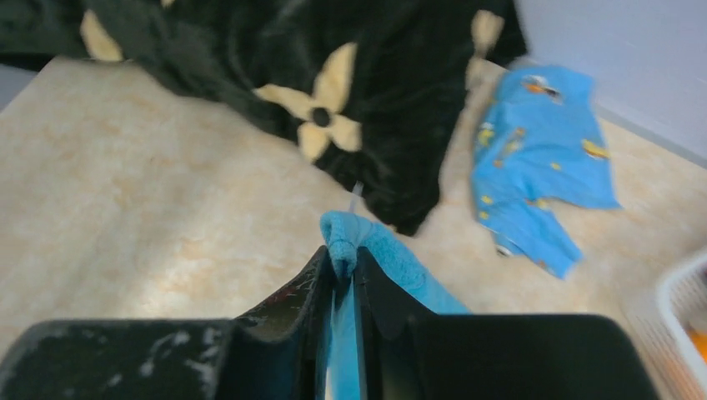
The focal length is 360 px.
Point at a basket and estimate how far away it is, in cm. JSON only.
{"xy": [659, 312], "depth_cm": 36.3}
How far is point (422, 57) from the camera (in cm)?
34.7
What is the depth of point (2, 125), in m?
0.471
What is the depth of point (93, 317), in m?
0.418
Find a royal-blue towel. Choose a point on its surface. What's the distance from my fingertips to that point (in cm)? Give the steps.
Where the fingertips would meet: at (344, 252), depth ≈ 14.9 cm
Royal-blue towel: at (541, 154), depth ≈ 50.1 cm
Ahead = object depth - fingertip depth = 50.1 - 14.9 = 35.2 cm
Right of the fingertips ≈ 26.6 cm
Down from the fingertips ≈ -8.7 cm
Total distance = √(ahead² + right² + down²) = √(35.2² + 26.6² + (-8.7)²) = 45.0 cm
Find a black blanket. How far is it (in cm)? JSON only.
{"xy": [339, 71], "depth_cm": 34.6}
